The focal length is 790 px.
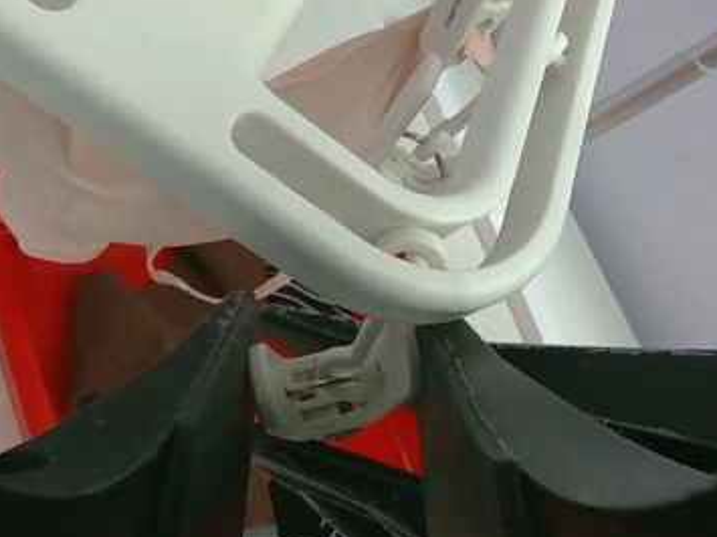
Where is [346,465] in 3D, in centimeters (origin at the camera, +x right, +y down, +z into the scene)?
(-0.2, 3.8, 15.5)

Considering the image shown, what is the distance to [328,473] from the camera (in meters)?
0.156

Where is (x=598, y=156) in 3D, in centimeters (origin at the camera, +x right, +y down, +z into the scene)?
(25.6, -12.0, 84.6)

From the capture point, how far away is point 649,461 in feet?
0.244

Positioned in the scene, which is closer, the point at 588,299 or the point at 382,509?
the point at 382,509

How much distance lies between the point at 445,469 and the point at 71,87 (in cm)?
6.9

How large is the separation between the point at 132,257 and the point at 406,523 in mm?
395

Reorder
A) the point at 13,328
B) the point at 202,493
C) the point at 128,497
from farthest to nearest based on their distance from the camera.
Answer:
the point at 13,328 > the point at 202,493 > the point at 128,497

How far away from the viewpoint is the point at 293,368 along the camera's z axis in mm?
139

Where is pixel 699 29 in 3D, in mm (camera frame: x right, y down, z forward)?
(322, -226, 739)

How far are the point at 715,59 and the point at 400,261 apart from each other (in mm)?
522

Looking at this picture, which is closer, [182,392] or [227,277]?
[182,392]

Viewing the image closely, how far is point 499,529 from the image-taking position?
0.072 m

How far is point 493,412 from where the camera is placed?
90 mm

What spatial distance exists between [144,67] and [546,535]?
0.074 metres

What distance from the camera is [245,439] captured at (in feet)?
0.422

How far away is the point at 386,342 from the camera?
131 mm

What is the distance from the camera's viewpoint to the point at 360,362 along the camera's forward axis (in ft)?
0.441

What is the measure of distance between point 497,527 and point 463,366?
0.034 m

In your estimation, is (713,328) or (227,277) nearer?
(227,277)

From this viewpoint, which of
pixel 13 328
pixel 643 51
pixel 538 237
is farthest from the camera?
pixel 643 51

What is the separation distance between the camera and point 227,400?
0.358 feet
